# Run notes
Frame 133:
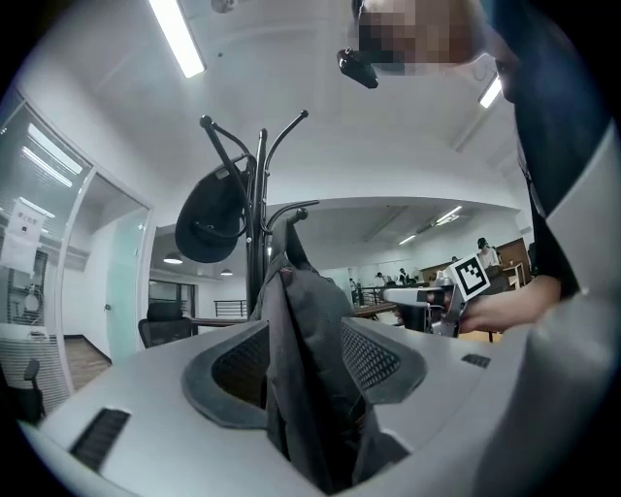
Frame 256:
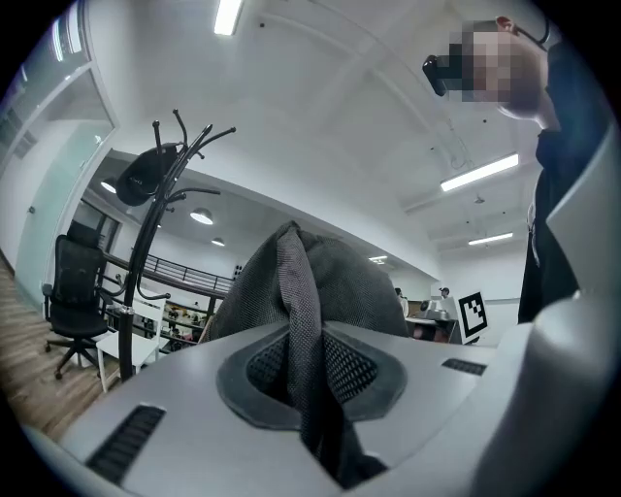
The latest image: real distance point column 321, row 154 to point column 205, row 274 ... 639.0 cm
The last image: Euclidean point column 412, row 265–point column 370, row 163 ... 244.6 cm
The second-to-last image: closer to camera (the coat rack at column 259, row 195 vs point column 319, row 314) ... Point column 319, row 314
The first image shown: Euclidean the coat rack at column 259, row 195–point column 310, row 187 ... 133.5 cm
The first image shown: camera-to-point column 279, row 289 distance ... 19.2 cm
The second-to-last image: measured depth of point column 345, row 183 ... 156.1 cm
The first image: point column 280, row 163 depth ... 170.6 cm
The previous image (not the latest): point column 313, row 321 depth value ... 16.9 cm
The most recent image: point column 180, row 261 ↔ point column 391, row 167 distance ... 745.3 cm
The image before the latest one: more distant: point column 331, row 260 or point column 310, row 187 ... Point column 331, row 260
